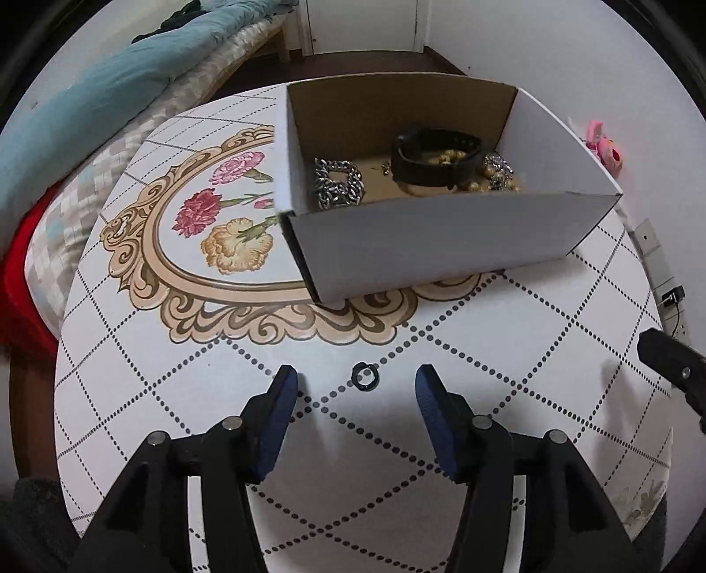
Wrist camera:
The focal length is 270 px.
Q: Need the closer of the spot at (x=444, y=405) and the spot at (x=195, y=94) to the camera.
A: The spot at (x=444, y=405).
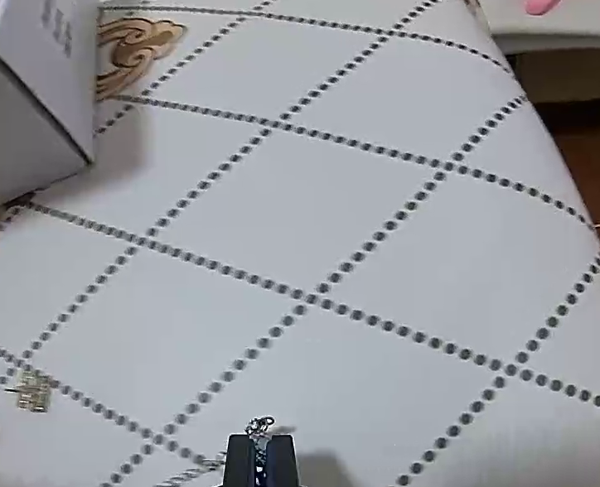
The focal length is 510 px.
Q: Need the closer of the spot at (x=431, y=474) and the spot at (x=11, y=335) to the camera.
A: The spot at (x=431, y=474).
